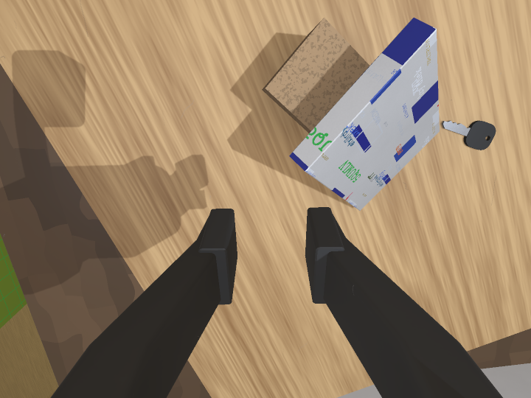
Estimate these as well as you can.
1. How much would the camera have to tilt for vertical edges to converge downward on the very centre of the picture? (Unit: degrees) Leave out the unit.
18
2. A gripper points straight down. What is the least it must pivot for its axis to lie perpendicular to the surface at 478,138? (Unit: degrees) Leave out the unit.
0
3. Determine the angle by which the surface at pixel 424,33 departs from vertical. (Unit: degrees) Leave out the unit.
48
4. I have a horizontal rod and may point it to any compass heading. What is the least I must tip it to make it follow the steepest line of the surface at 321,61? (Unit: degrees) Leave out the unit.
0
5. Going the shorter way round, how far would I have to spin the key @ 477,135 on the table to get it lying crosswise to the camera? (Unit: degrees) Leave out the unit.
18
